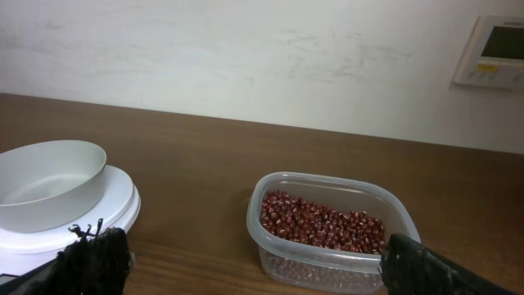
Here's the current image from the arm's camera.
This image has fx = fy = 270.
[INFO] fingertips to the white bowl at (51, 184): 33.5 cm
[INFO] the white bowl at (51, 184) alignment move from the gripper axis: left: 25.2 cm; down: 10.2 cm
